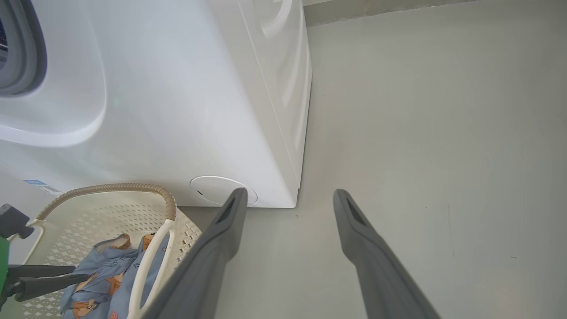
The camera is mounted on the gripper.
depth gap pixel (516, 102) vs the round white cover at (221, 190) - 58 millimeters.
the small blue label camera depth - 428 millimeters.
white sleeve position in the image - White sleeve not visible.
